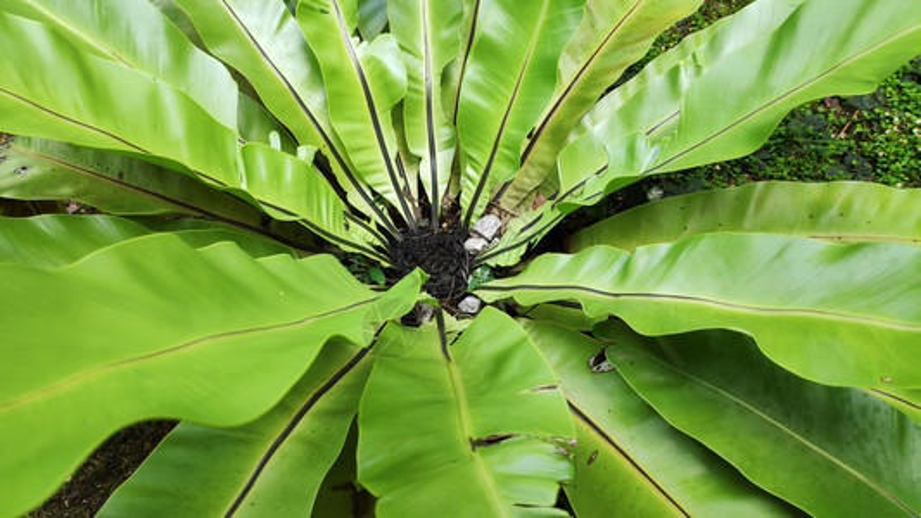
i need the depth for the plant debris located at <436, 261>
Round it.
The depth is 86 centimeters.
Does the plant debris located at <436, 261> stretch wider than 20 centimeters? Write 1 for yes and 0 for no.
0
